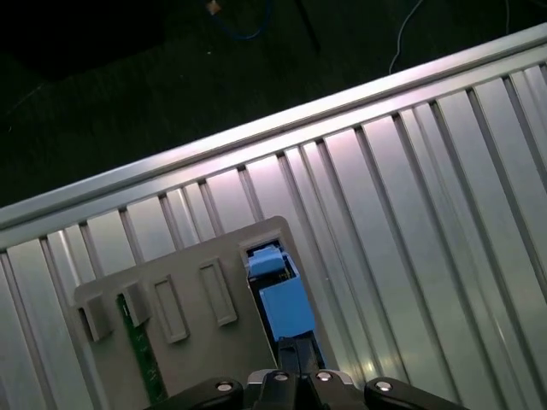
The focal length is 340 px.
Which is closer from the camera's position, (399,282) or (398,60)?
(399,282)

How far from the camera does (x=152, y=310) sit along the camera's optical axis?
0.304 meters

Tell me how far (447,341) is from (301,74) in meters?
1.034

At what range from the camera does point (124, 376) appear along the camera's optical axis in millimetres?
302

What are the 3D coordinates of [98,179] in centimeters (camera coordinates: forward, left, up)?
(31.7, 16.5, 2.8)

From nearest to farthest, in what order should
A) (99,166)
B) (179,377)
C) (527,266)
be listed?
1. (179,377)
2. (527,266)
3. (99,166)

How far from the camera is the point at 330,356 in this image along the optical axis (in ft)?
1.018

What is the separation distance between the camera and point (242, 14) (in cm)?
116.3

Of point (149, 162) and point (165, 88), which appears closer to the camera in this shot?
point (149, 162)

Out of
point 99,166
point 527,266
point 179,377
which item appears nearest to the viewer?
point 179,377

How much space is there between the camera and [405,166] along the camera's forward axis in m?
0.325

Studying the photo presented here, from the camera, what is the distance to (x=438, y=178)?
32.7 cm

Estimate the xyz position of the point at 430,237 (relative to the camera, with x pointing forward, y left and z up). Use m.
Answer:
(0.323, -0.150, -0.027)

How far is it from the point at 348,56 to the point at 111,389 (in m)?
1.192

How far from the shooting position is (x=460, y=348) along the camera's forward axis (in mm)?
319

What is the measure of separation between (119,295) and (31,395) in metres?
0.137

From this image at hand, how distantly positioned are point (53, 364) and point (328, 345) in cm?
25.4

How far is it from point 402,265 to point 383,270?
0.79 inches

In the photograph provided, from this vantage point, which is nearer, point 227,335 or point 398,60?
point 227,335

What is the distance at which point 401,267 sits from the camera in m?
0.321

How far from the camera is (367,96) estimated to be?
1.068 ft

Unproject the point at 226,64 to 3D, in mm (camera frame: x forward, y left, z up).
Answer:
(1152, 163, 495)

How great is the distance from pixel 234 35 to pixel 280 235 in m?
1.064
